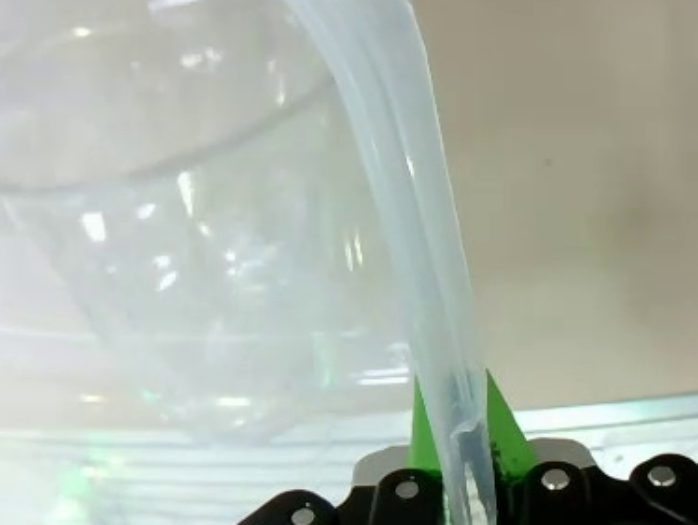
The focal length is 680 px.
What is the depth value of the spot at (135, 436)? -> 475 millimeters.
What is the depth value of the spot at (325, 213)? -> 347 millimeters.
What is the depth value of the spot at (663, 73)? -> 280 millimeters.
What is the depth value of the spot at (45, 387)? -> 466 millimeters.
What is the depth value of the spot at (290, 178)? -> 341 millimeters.
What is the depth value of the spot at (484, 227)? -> 338 millimeters.
